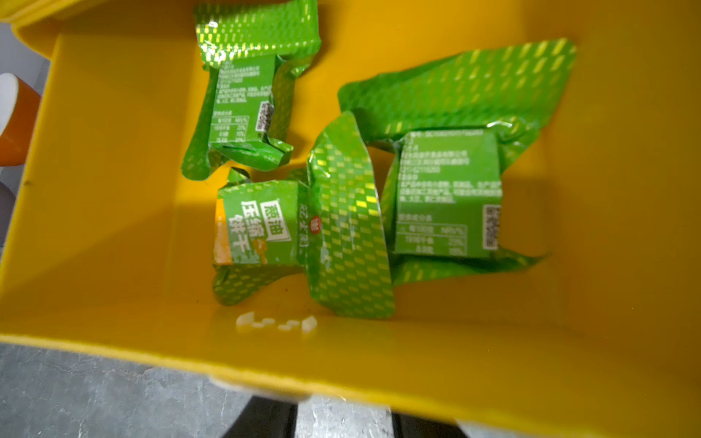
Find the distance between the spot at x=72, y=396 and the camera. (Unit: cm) About 24 cm from the camera.
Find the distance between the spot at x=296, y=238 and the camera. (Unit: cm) About 9 cm from the camera.
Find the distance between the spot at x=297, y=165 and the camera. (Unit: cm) About 12 cm from the camera.
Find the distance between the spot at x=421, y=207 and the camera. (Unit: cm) About 8 cm from the camera.
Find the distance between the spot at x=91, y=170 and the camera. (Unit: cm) About 11 cm from the camera.
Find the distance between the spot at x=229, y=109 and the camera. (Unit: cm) About 12 cm from the camera.
